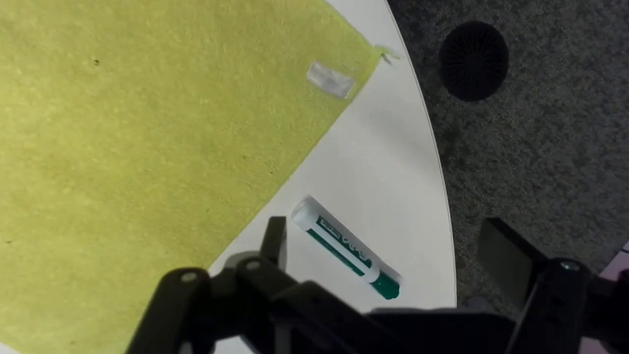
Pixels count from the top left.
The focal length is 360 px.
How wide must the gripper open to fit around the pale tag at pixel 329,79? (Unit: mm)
19 mm

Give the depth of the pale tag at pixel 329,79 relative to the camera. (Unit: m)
0.287 m

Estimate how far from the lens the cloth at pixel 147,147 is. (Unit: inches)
11.1 in

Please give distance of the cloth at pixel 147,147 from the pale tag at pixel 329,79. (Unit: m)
0.152 m

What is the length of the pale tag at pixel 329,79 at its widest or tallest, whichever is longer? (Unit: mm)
37 mm

